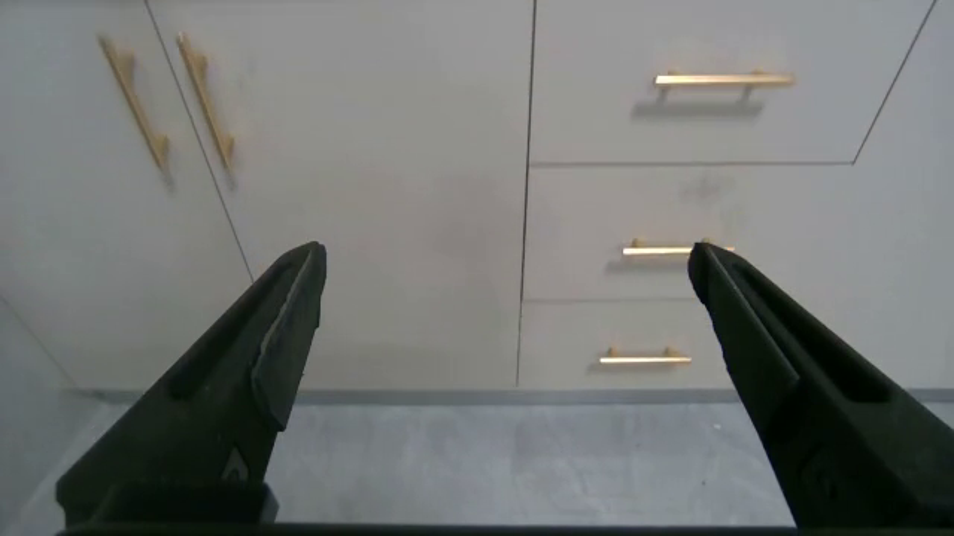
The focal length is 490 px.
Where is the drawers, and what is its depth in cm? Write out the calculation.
Position in the image: (701, 127)
Opposite edges: (535, 81), (890, 81)
Apparent size = 890 − 535 = 355 px
Real size ≈ 37.7 cm
Depth = focal length × real size ÷ apparent size = 490 × 37.7 ÷ 355 = 52.0 cm
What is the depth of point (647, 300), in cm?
68.8
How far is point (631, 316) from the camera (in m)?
0.707
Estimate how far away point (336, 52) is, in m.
0.488
